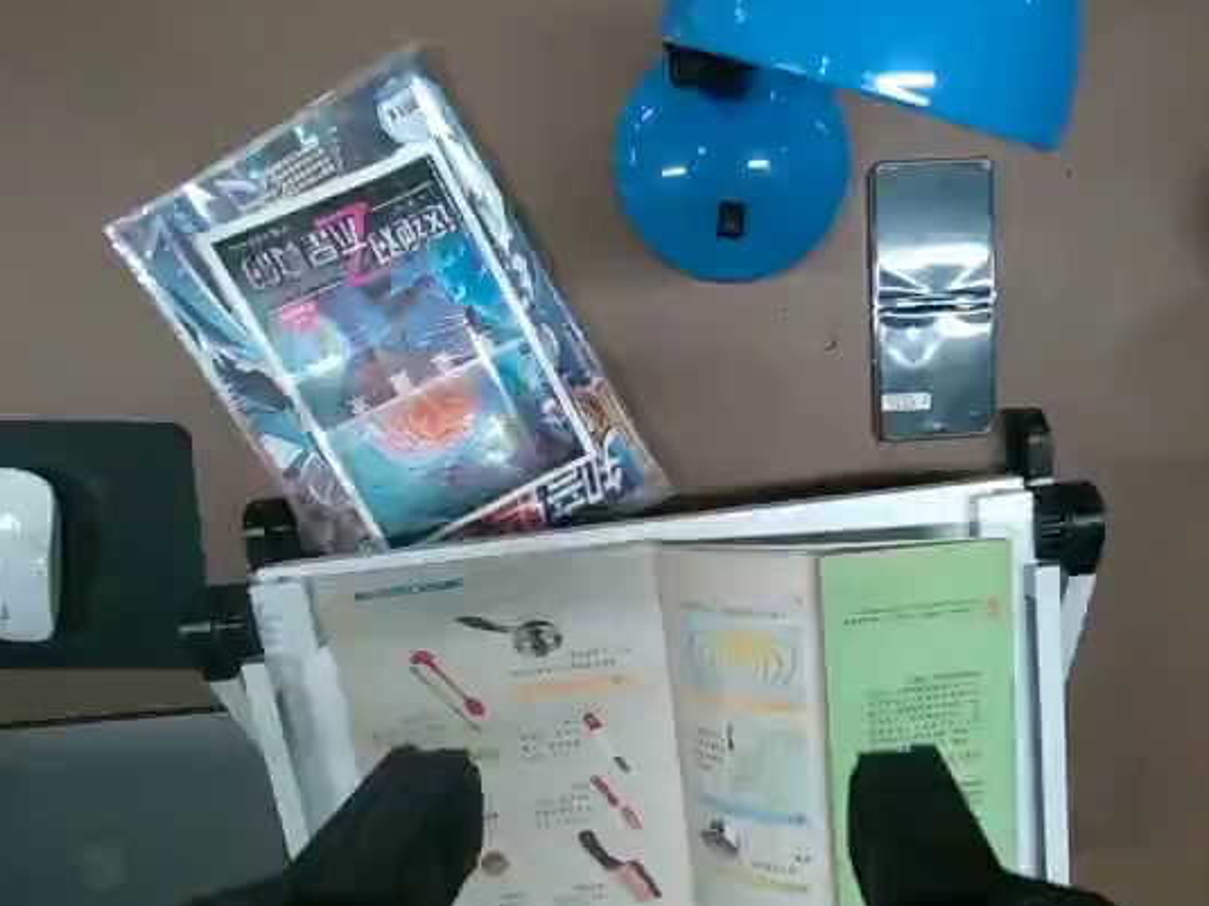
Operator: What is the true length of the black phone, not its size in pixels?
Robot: Around 17.0 centimeters
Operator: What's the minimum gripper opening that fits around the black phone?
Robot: Around 7.7 centimeters
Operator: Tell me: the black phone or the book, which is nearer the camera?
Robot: The book
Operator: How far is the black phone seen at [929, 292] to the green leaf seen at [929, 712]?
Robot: Around 26.3 centimeters
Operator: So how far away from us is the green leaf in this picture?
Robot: Around 39.9 centimeters
